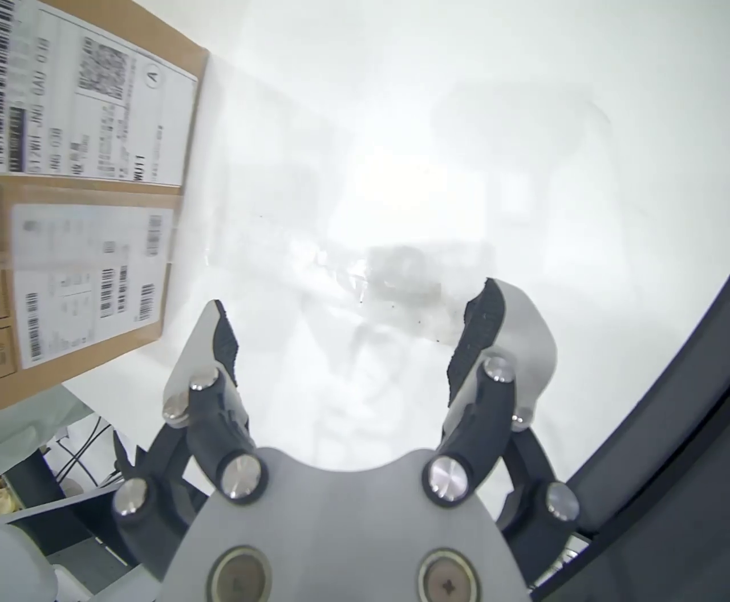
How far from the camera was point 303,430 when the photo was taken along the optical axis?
0.217 meters

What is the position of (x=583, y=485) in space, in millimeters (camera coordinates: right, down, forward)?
(635, 528, 685)

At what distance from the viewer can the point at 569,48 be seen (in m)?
0.111

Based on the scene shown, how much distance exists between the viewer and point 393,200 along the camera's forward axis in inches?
6.06

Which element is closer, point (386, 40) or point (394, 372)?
point (386, 40)

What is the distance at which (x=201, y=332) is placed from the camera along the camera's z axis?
99mm

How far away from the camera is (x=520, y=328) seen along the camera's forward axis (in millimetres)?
81

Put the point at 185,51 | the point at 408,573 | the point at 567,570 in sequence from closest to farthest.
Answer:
the point at 408,573 < the point at 185,51 < the point at 567,570

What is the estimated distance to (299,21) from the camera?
0.475 ft

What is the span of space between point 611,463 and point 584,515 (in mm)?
187

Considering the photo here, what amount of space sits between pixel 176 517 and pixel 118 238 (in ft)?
0.569

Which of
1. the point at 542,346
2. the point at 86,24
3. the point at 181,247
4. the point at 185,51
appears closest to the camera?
the point at 542,346

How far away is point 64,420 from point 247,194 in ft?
3.240

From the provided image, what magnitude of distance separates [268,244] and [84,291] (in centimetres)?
11.4

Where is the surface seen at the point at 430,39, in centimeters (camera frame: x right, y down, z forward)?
(3.9, -12.8, 12.8)

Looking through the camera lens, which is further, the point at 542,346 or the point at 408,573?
the point at 542,346

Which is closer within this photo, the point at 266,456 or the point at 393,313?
the point at 266,456

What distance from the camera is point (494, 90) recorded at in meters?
0.126

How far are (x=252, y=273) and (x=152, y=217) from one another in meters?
0.076

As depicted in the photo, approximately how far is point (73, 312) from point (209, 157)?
0.427 feet

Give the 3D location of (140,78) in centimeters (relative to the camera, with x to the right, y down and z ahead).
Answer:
(-11.6, -11.7, 13.7)

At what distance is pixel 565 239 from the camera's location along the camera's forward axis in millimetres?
132

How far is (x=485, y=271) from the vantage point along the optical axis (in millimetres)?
148
